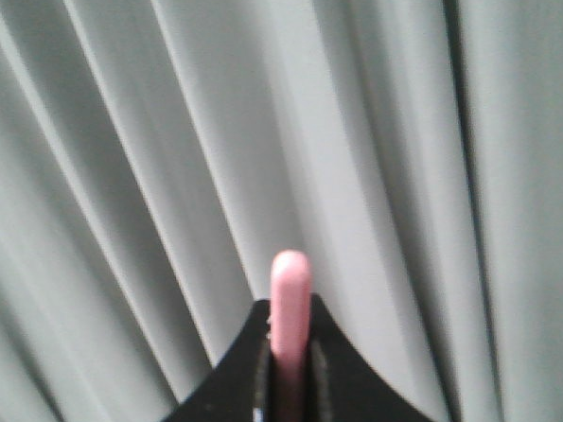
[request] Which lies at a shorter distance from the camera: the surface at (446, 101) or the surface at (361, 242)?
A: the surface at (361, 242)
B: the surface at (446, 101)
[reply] B: the surface at (446, 101)
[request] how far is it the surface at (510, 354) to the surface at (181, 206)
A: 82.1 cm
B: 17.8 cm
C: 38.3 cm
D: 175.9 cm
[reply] C: 38.3 cm
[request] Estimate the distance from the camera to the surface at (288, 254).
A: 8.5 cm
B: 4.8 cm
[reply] A: 8.5 cm
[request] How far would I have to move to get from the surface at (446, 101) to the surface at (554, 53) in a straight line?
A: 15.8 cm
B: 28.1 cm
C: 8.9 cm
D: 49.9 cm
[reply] C: 8.9 cm
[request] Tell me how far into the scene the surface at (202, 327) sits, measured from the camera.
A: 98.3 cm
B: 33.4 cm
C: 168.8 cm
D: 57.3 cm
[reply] D: 57.3 cm
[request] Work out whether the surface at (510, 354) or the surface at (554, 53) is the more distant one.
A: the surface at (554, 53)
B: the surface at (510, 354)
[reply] B: the surface at (510, 354)
